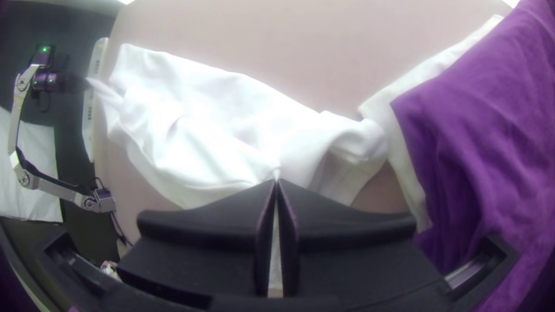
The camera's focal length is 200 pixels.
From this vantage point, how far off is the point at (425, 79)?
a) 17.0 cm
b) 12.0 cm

b

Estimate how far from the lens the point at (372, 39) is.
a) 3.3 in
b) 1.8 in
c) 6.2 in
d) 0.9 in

c

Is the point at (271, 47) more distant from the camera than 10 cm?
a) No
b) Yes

b

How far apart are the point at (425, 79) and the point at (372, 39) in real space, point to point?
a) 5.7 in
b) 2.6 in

b

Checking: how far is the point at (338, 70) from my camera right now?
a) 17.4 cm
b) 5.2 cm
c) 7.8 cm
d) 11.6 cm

a

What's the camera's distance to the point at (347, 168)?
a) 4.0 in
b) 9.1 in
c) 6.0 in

c

